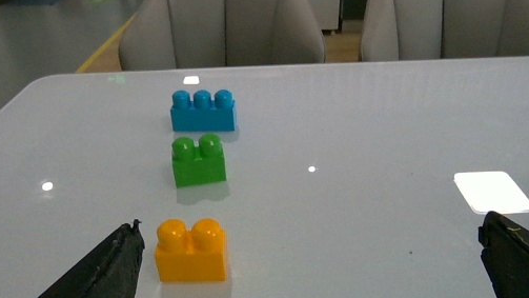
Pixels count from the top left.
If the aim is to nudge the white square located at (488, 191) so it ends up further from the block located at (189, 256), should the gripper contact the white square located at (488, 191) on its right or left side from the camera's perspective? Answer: Left.
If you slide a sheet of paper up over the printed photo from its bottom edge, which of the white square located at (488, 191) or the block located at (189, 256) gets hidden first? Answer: The block.
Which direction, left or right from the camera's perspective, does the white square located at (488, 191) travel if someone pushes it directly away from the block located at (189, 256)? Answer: Right.
